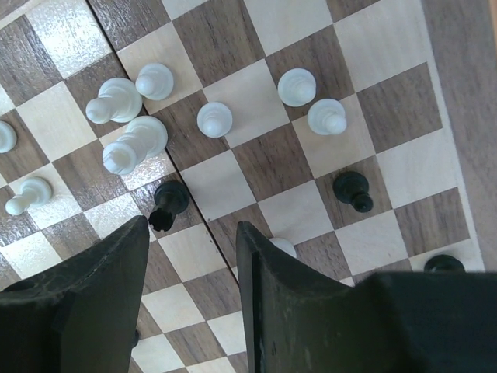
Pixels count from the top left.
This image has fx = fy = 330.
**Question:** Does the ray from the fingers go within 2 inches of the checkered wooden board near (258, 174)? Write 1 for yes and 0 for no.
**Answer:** 1

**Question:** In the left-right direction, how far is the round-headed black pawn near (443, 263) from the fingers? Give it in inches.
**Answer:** Taken left-right from the claw, the round-headed black pawn near (443, 263) is located 5.0 inches to the right.

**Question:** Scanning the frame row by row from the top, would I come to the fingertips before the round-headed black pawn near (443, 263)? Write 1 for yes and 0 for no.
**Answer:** 1.

